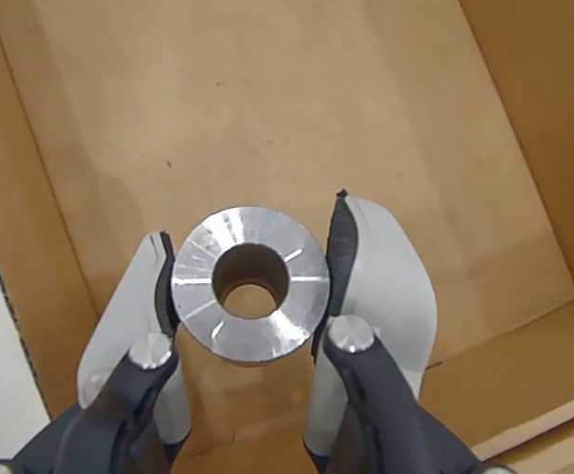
[INFO] front-most of pixel (440,71), pixel (435,466): pixel (435,466)
[INFO] deeper object, pixel (519,418) vs pixel (451,45): pixel (451,45)
[INFO] sensor-to-pixel (81,242) distance: 184 millimetres
[INFO] depth reading for pixel (476,418): 142 millimetres
[INFO] sensor-to-pixel (493,268) distance: 199 millimetres
[INFO] pixel (476,418) → pixel (493,268) length: 78 millimetres
